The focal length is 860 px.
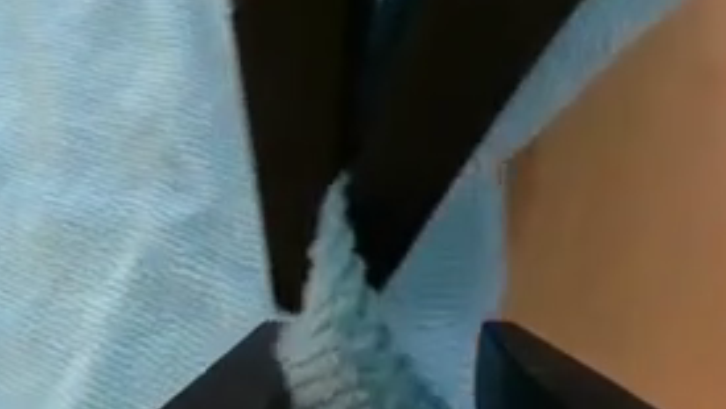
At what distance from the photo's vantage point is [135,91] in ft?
0.76

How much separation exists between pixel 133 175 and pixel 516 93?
0.538 ft

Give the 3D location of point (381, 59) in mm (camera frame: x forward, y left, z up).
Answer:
(80, -2, 13)

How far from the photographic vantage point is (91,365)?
21.0 cm

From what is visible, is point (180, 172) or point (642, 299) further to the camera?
point (180, 172)

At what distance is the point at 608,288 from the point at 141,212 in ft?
0.38

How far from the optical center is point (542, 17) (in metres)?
0.07

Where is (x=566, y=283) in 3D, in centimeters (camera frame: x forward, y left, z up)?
(17.8, -4.1, -1.6)

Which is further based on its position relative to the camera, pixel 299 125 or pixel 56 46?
pixel 56 46

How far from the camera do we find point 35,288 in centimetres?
22.3

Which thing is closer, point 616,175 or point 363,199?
point 363,199

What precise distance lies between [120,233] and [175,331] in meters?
0.03

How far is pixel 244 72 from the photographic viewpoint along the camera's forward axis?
0.08 metres

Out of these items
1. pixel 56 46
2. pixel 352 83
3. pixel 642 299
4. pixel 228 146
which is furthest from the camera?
pixel 56 46

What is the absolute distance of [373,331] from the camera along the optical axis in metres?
0.09

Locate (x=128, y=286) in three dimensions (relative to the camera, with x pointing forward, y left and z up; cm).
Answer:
(21.3, 6.0, -2.1)

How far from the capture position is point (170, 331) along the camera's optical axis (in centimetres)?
20.5

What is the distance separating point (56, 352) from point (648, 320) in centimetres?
14.2

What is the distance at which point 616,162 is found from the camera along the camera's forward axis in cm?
18.2

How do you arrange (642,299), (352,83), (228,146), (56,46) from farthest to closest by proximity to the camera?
(56,46) > (228,146) > (642,299) > (352,83)

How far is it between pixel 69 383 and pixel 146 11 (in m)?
0.10

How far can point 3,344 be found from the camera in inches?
8.72
